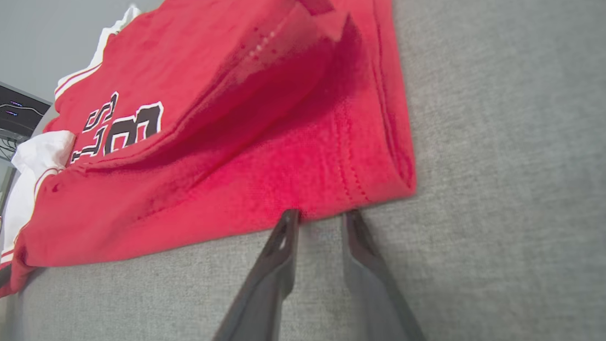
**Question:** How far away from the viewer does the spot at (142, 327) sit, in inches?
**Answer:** 5.8 in

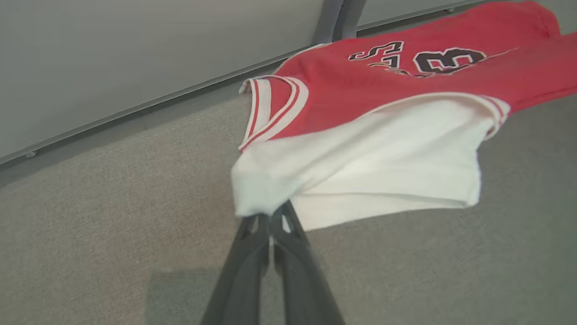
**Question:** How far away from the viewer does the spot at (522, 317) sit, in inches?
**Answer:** 9.7 in

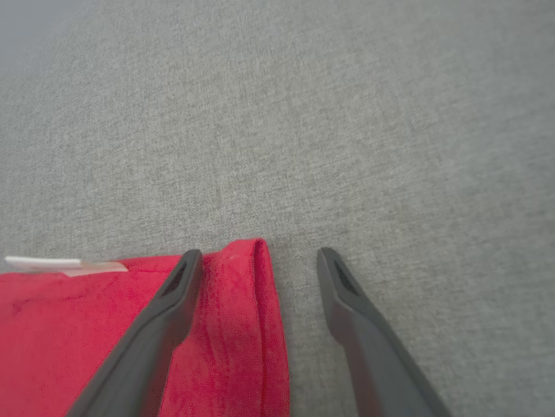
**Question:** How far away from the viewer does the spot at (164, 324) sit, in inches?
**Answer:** 2.8 in

